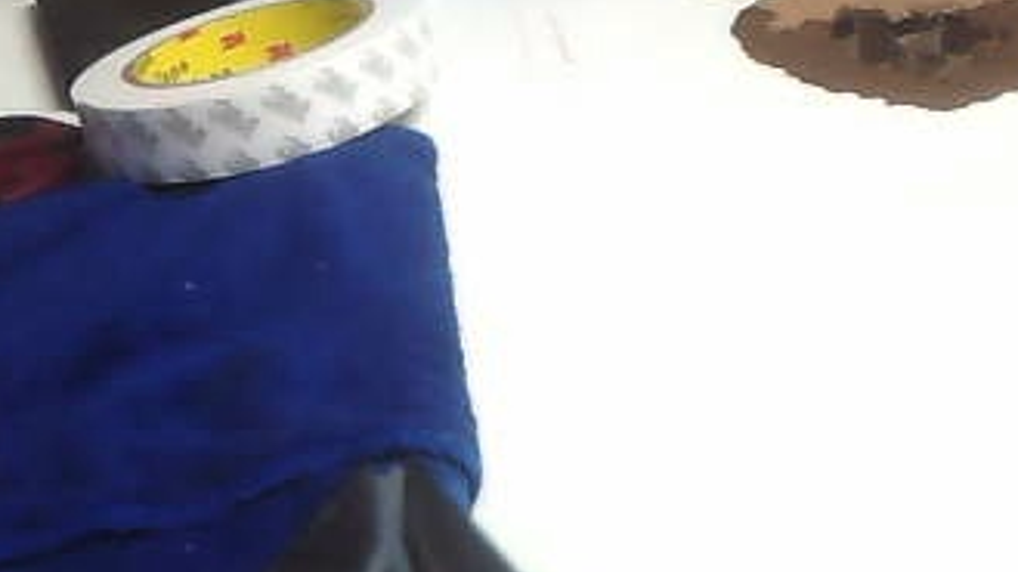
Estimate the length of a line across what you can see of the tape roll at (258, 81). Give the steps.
Physical size ≈ 10.9 cm
Edges: (83, 136), (427, 32)
Size in pixels = √((427 - 83)² + (136 - 32)²) = 359 px
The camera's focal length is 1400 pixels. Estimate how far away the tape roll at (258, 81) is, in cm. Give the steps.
Distance = focal length × physical size / size in pixels = 1400 × 10.9 / 359 = 42.5 cm
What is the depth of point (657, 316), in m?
0.332
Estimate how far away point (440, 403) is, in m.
0.305
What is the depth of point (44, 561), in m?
0.288
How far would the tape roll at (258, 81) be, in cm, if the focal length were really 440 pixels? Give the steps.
Distance = focal length × physical size / size in pixels = 440 × 10.9 / 359 = 13.4 cm
